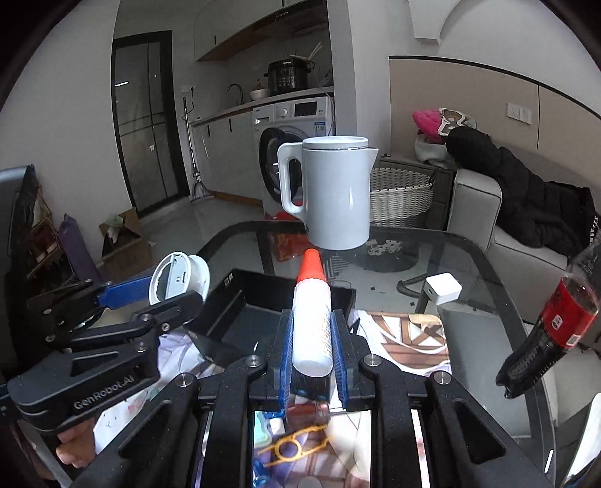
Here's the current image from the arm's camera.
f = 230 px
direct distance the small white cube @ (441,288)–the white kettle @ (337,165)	27.9 centimetres
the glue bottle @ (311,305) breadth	1.9 centimetres
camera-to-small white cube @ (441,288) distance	32.8 centimetres
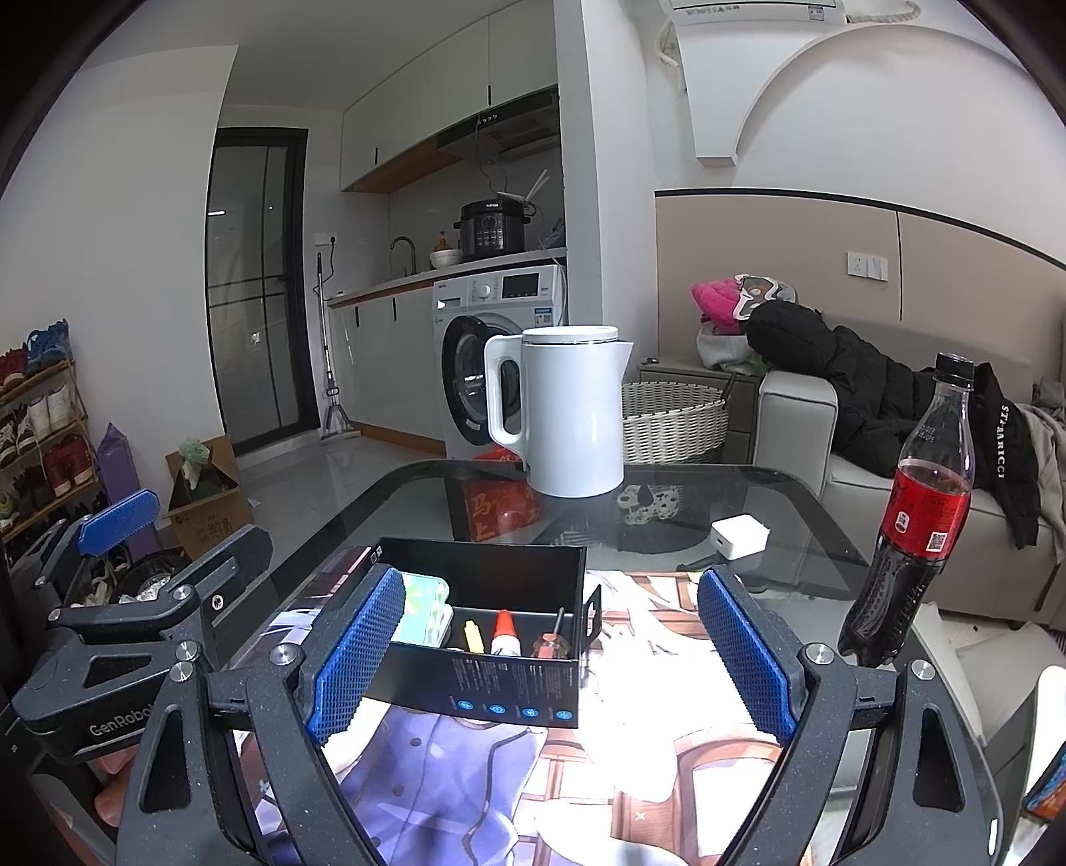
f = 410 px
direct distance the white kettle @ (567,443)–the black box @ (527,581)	25.3 centimetres
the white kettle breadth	19.4 centimetres
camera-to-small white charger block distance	40.2 centimetres
